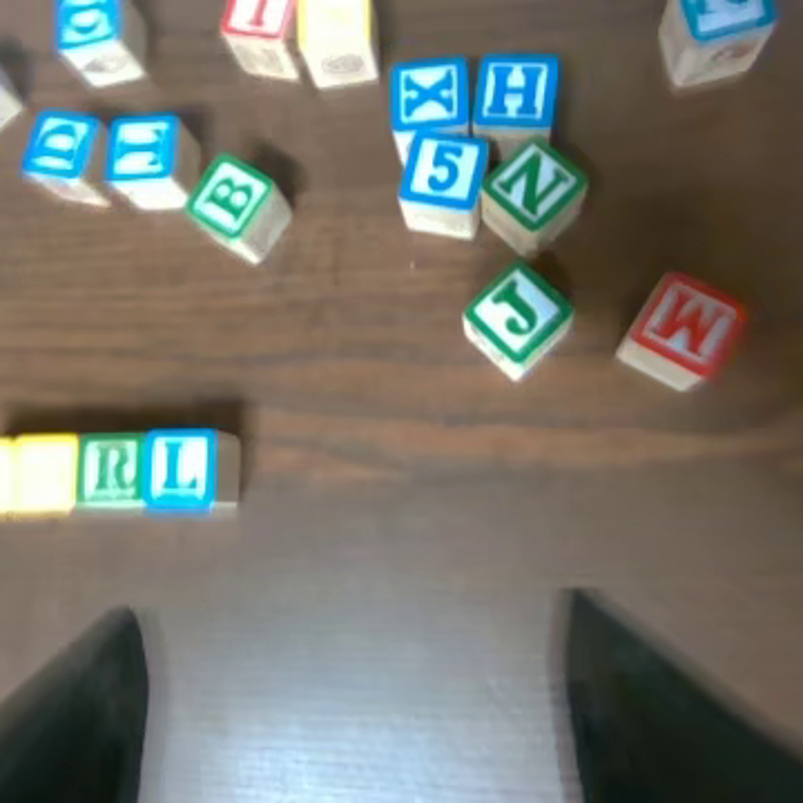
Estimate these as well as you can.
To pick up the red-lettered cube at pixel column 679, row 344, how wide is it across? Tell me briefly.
Just about 3.2 cm.
